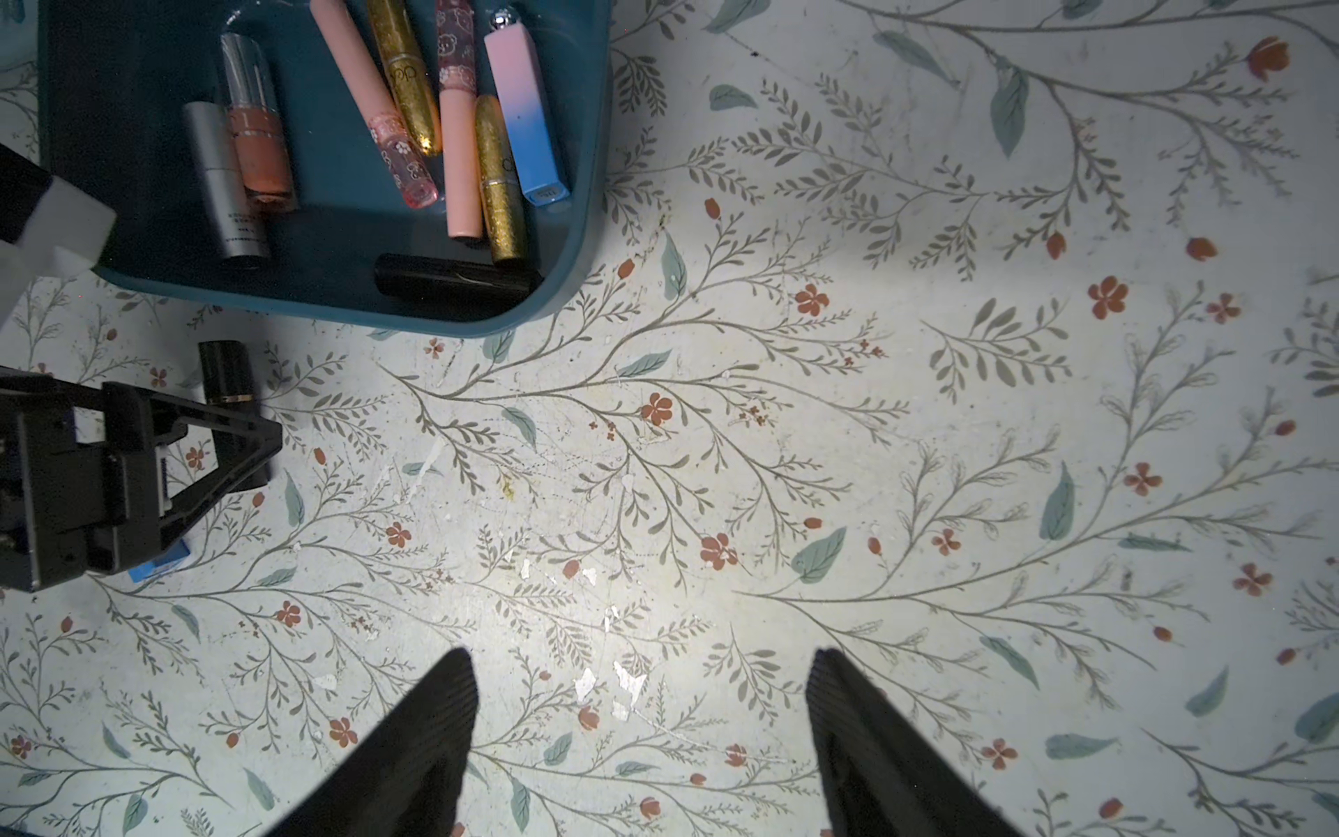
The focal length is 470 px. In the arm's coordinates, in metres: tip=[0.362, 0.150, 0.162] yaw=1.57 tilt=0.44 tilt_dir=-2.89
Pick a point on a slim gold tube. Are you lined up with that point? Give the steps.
Slim gold tube: at (499, 187)
Where the gripper would land: (686, 503)
Offset right in the image ≈ -0.089 m
Offset up in the image ≈ 0.145 m
Image right, in the arm's axes = (cos(yaw), sin(yaw)) = (cos(1.57), sin(1.57)) = (0.001, 1.000)
Image up, in the arm's axes = (-sin(yaw), cos(yaw)) = (-1.000, 0.001)
Move = offset right * image right + offset up * image up = -0.089 * (0.001, 1.000) + 0.145 * (-1.000, 0.001) = (-0.145, -0.089) m
Goal = tip + move = (0.362, 0.150) + (-0.145, -0.089) = (0.217, 0.061) m
Length of the move = sqrt((-0.145)^2 + (-0.089)^2) = 0.170 m
Lined up (within 0.02 m)? 0.170 >= 0.02, so no
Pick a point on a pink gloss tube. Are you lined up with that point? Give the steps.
Pink gloss tube: at (337, 27)
Where the gripper would land: (686, 503)
Offset right in the image ≈ -0.169 m
Offset up in the image ≈ 0.218 m
Image right, in the arm's axes = (cos(yaw), sin(yaw)) = (cos(1.57), sin(1.57)) = (0.001, 1.000)
Image up, in the arm's axes = (-sin(yaw), cos(yaw)) = (-1.000, 0.001)
Move = offset right * image right + offset up * image up = -0.169 * (0.001, 1.000) + 0.218 * (-1.000, 0.001) = (-0.218, -0.169) m
Goal = tip + move = (0.362, 0.150) + (-0.218, -0.169) = (0.144, -0.019) m
Length of the move = sqrt((-0.218)^2 + (-0.169)^2) = 0.276 m
Lined up (within 0.02 m)? 0.276 >= 0.02, so no
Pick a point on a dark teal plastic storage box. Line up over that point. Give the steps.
Dark teal plastic storage box: at (127, 54)
Where the gripper would land: (686, 503)
Offset right in the image ≈ -0.251 m
Offset up in the image ≈ 0.196 m
Image right, in the arm's axes = (cos(yaw), sin(yaw)) = (cos(1.57), sin(1.57)) = (0.001, 1.000)
Image up, in the arm's axes = (-sin(yaw), cos(yaw)) = (-1.000, 0.001)
Move = offset right * image right + offset up * image up = -0.251 * (0.001, 1.000) + 0.196 * (-1.000, 0.001) = (-0.196, -0.251) m
Goal = tip + move = (0.362, 0.150) + (-0.196, -0.251) = (0.166, -0.101) m
Length of the move = sqrt((-0.196)^2 + (-0.251)^2) = 0.318 m
Lined up before the move (within 0.02 m)? 0.318 >= 0.02, so no
